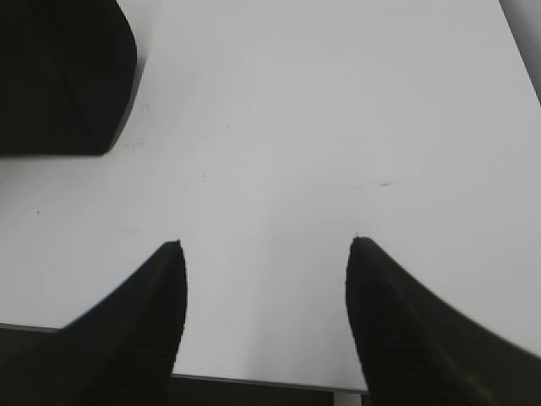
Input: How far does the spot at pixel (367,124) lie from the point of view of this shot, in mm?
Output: Depth: 439 mm.
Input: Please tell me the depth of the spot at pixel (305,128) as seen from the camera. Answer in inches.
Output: 17.2 in, roughly.
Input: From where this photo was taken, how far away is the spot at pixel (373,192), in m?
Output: About 0.390 m from the camera.
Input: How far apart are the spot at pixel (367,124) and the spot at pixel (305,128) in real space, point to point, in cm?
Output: roughly 6.6 cm
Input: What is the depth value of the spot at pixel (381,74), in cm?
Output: I'd say 48.5 cm.
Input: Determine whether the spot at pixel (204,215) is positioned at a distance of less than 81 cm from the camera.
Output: Yes
